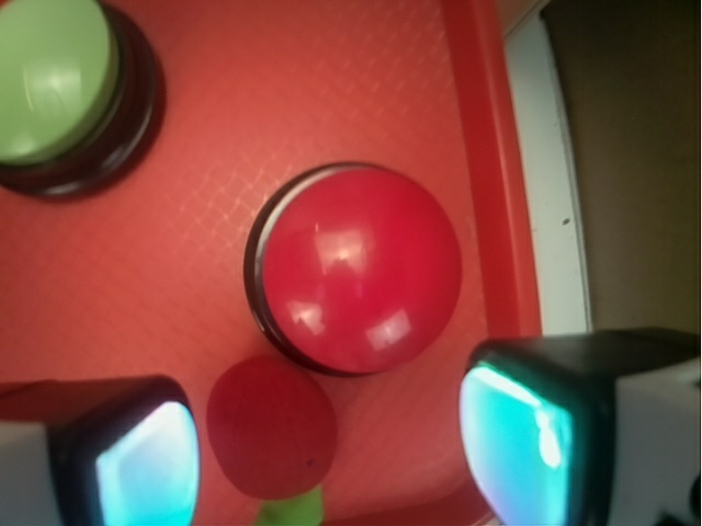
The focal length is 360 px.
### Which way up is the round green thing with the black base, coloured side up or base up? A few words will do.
Coloured side up

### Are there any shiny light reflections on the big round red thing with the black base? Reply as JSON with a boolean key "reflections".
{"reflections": true}

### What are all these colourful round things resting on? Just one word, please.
Tray

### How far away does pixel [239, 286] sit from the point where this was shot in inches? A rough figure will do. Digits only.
6

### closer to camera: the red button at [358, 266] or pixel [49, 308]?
red button at [358, 266]

